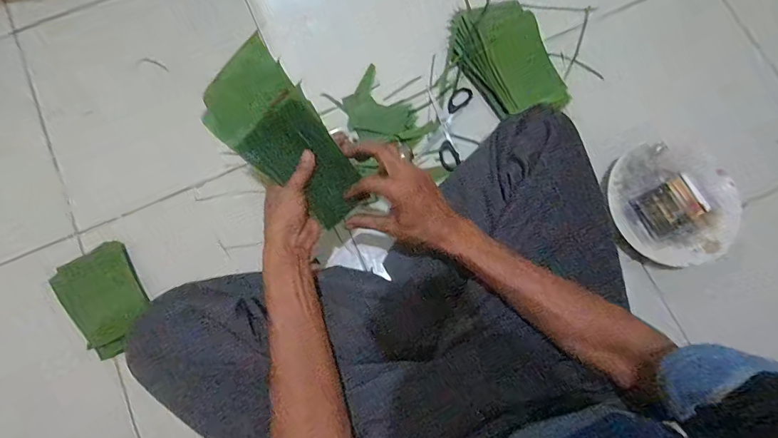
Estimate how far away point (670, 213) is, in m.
0.595
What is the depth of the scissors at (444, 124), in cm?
66.3
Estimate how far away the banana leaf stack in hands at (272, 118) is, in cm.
46.1
